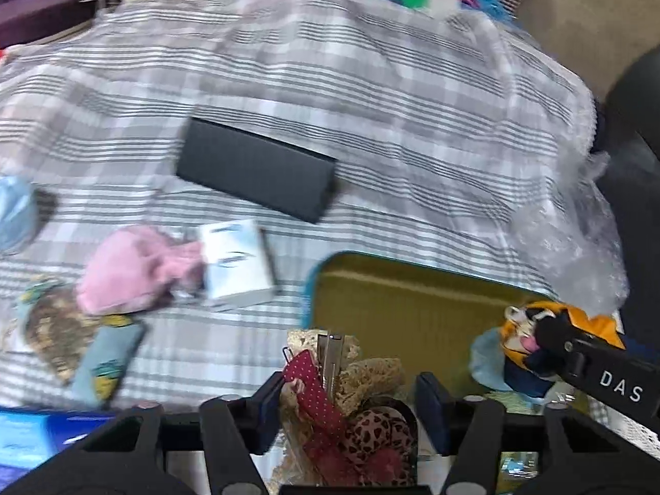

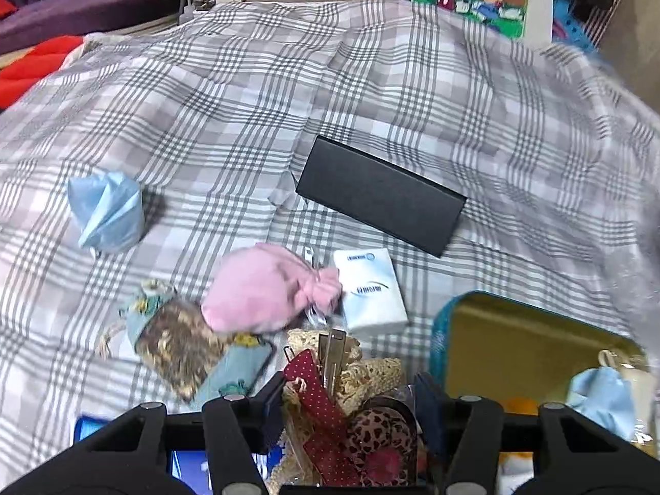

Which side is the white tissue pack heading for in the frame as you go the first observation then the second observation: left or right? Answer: right
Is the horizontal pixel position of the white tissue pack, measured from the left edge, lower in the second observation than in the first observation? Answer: no
